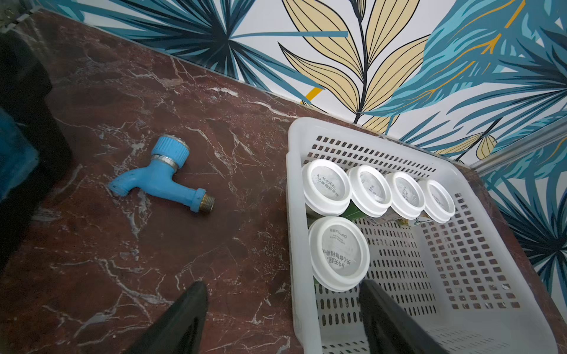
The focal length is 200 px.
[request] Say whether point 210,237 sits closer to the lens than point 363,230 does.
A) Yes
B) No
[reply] A) Yes
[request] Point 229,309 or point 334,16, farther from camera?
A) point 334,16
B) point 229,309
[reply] A) point 334,16
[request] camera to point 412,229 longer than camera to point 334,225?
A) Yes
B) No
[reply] A) Yes
